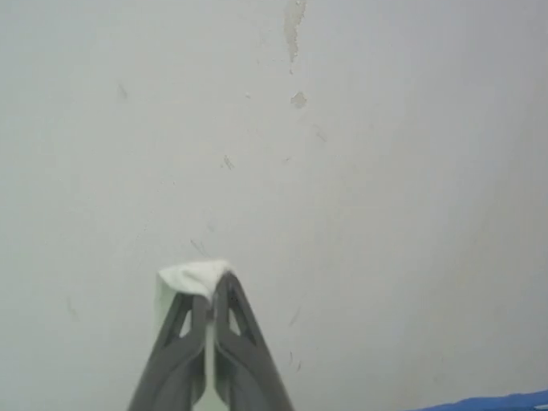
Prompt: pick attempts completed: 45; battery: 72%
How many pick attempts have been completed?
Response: 45 pick attempts have been completed.

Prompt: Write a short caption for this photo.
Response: Gripper over a scuffed, plain surface

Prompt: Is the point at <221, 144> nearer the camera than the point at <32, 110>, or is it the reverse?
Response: The point at <32, 110>.

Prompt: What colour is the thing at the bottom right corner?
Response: It is blue.

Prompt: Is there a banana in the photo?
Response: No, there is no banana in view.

